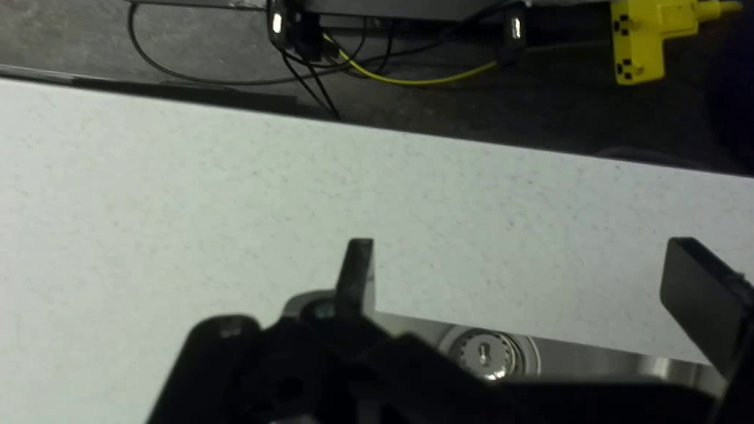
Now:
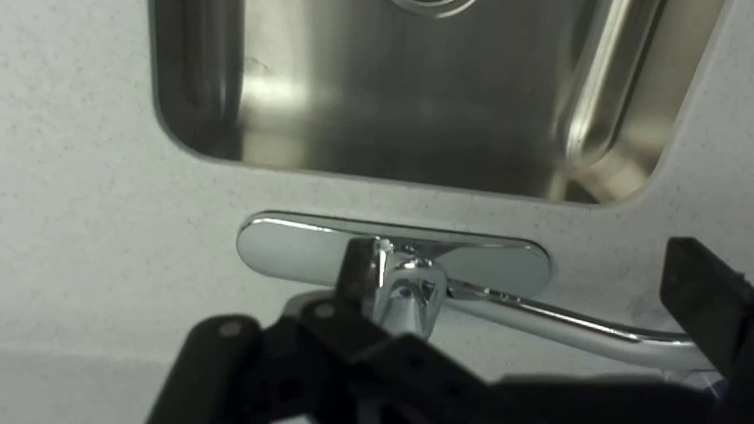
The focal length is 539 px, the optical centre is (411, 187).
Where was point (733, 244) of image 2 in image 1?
out of view
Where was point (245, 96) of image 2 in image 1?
out of view
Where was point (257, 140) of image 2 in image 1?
out of view
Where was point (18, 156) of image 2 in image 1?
out of view
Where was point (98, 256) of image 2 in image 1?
out of view
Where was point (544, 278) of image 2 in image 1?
out of view
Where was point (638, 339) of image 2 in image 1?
out of view
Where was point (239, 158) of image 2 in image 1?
out of view
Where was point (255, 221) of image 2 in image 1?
out of view
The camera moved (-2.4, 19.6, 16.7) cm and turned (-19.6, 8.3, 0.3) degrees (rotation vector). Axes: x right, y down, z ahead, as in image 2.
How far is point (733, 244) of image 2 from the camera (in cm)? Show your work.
In image 1: out of view, so can't triangulate
Estimated depth ≈ 45.1 cm
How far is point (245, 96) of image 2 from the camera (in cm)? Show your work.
In image 1: out of view, so can't triangulate
Estimated depth ≈ 52.1 cm
